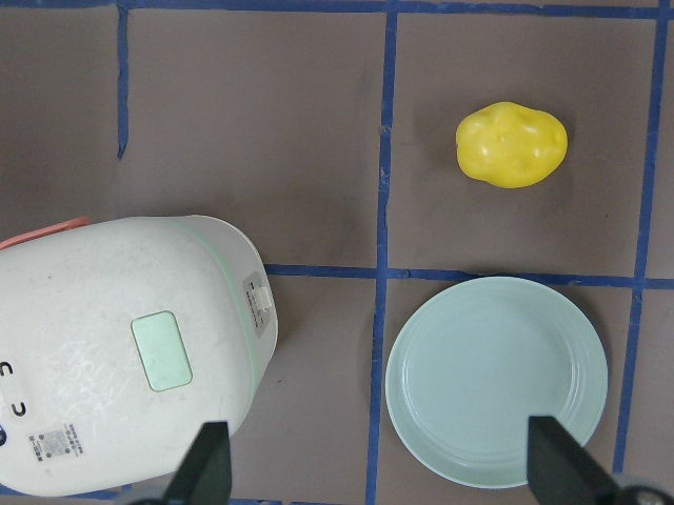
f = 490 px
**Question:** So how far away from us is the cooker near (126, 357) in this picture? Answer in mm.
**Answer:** 282

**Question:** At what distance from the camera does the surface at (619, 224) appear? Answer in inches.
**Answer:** 17.6

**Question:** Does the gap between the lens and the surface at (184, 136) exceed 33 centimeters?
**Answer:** Yes

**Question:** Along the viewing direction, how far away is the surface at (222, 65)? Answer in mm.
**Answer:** 445

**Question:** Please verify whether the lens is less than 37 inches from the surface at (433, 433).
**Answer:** Yes

